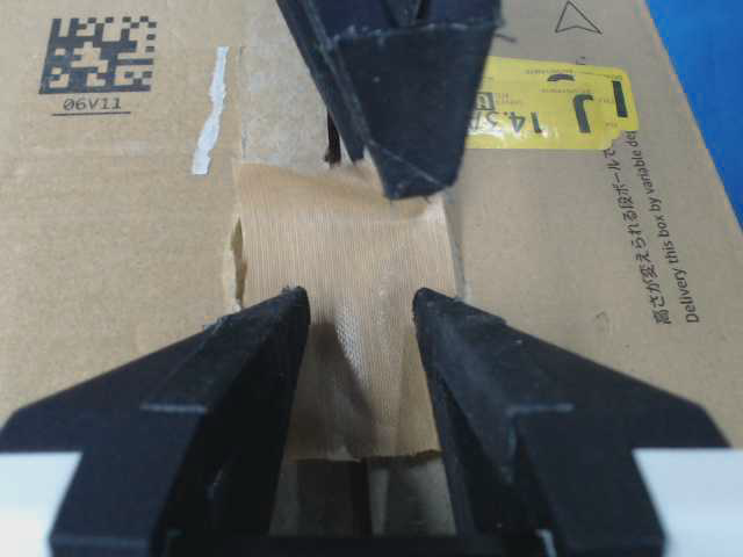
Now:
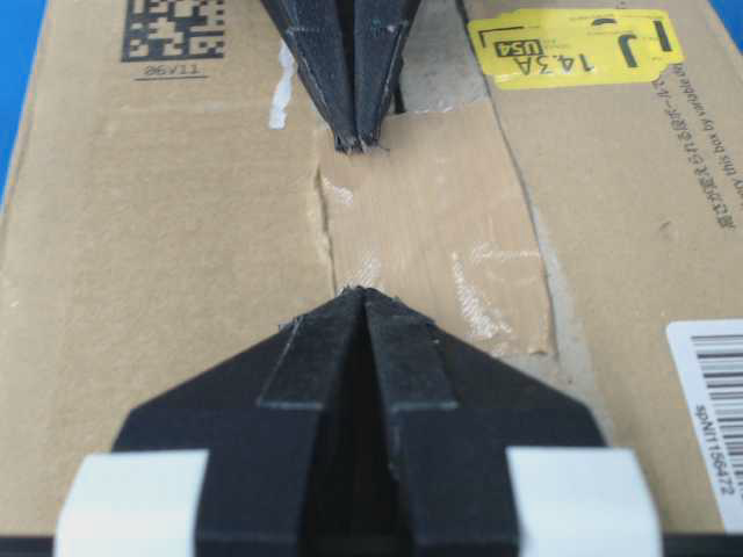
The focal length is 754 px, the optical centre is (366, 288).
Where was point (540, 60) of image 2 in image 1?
[490, 117]
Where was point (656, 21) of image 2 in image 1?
[615, 81]
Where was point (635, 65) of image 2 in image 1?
[588, 130]
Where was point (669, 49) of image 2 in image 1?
[624, 114]
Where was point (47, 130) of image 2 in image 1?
out of view
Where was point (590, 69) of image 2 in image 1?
[541, 130]
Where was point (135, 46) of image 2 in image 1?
[56, 76]
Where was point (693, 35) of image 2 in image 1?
[651, 100]
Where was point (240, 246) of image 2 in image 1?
[146, 313]
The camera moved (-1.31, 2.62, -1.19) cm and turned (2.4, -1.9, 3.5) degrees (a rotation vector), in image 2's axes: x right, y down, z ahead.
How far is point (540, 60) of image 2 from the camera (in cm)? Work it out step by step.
Match in image 1: (490, 117)
Lens distortion: small
Corrected for the turn = (490, 117) rotated by (-2.4, 1.9, -3.5) degrees = (505, 141)
Parallax in y = 141 - 60 = 81 px
Pixels from centre = 141 - 288 = -147 px
Depth = (focal length * move down - pixels from centre * move ahead) / parallax = (754 * 2.62 - (-147) * (-1.19)) / 81 = (1975.48 - 174.93) / 81 = 1800.55 / 81 = 22.2 cm
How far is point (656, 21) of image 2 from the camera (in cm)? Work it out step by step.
Match in image 1: (615, 81)
Lens distortion: small
Corrected for the turn = (615, 81) rotated by (-2.4, 1.9, -3.5) degrees = (628, 97)
Parallax in y = 97 - 21 = 76 px
Pixels from centre = 97 - 288 = -191 px
Depth = (focal length * move down - pixels from centre * move ahead) / parallax = (754 * 2.62 - (-191) * (-1.19)) / 76 = (1975.48 - 227.29) / 76 = 1748.19 / 76 = 23.0 cm
